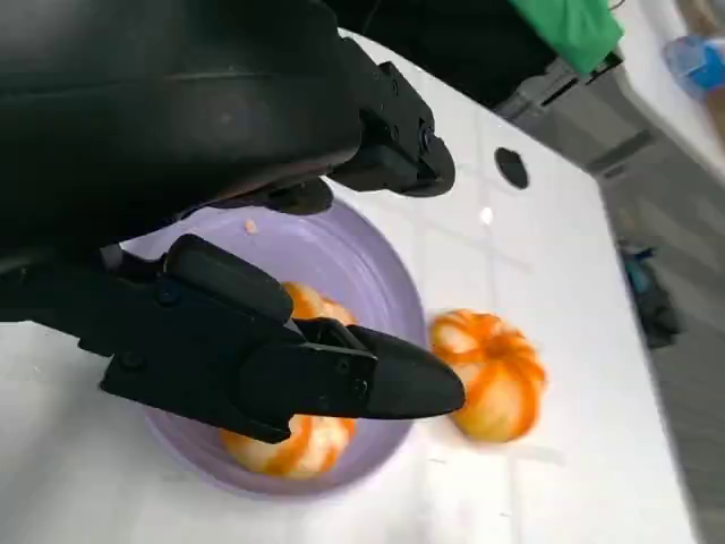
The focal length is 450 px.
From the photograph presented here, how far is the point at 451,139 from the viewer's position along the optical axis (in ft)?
1.573

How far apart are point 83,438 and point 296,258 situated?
15.6cm

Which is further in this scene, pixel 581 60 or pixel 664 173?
pixel 664 173

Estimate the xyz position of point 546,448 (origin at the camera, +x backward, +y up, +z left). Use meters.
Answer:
(-0.370, -0.146, -0.149)

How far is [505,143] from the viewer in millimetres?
542

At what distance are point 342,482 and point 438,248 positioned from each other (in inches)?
8.75

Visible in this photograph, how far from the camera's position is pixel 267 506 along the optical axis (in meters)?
0.238

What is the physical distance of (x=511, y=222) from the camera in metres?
0.479

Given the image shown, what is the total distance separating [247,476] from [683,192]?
3465 mm

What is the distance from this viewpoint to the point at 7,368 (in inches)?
7.95

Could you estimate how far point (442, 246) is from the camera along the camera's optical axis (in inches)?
15.80

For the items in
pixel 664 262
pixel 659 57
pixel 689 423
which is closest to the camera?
pixel 659 57

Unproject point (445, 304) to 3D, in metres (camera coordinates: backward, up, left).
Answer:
(-0.374, -0.026, -0.064)

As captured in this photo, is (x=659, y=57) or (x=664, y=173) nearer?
(x=659, y=57)

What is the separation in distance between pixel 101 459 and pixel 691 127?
1.035 metres

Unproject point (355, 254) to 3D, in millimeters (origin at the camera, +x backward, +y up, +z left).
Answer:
(-326, 14, 10)

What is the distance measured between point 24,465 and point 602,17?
31.16 inches

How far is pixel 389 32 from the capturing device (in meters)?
0.645

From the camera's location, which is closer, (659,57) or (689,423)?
(659,57)

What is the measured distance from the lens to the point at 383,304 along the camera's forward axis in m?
0.324

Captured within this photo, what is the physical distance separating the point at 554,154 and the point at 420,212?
307 millimetres

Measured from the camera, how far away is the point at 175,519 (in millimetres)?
214

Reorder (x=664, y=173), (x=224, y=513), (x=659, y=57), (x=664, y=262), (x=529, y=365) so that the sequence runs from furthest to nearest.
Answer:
(x=664, y=173)
(x=664, y=262)
(x=659, y=57)
(x=529, y=365)
(x=224, y=513)
